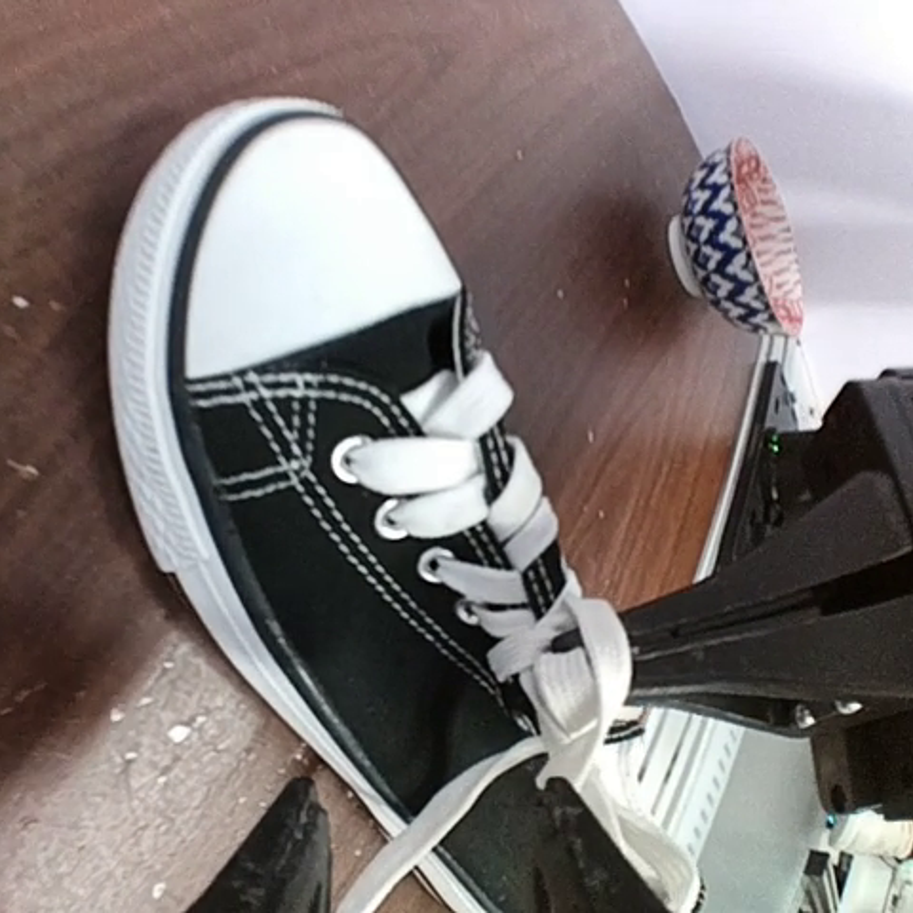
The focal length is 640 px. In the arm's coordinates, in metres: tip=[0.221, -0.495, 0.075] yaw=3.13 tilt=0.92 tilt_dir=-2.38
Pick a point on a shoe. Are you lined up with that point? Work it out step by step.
Shoe: at (341, 505)
Where the gripper would land, going straight down: (242, 731)
Gap right in the image ≈ 0.003 m
Gap up in the image ≈ 0.052 m
Image right, in the arm's axes = (cos(yaw), sin(yaw)) = (cos(3.13), sin(3.13)) = (-1.000, 0.012)
Image up, in the arm's axes = (-sin(yaw), cos(yaw)) = (-0.012, -1.000)
Move = gap right × image right + gap up × image up = 0.003 × (-1.000, 0.012) + 0.052 × (-0.012, -1.000) = (-0.004, -0.052) m
Target = tip + move = (0.221, -0.495) + (-0.004, -0.052) = (0.217, -0.547) m
Distance to move = √((-0.004)² + (-0.052)²) = 0.052 m
Lined up (within 0.02 m)? 0.052 ≥ 0.02, so no
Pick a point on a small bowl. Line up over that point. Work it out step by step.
Small bowl: at (731, 236)
Where the gripper would land, going straight down: (242, 731)
Gap right in the image ≈ 0.208 m
Gap up in the image ≈ 0.194 m
Image right, in the arm's axes = (cos(yaw), sin(yaw)) = (cos(3.13), sin(3.13)) = (-1.000, 0.012)
Image up, in the arm's axes = (-sin(yaw), cos(yaw)) = (-0.012, -1.000)
Move = gap right × image right + gap up × image up = 0.208 × (-1.000, 0.012) + 0.194 × (-0.012, -1.000) = (-0.210, -0.192) m
Target = tip + move = (0.221, -0.495) + (-0.210, -0.192) = (0.011, -0.687) m
Distance to move = √((-0.210)² + (-0.192)²) = 0.285 m
Lined up to begin with (within 0.02 m)? 0.285 ≥ 0.02, so no
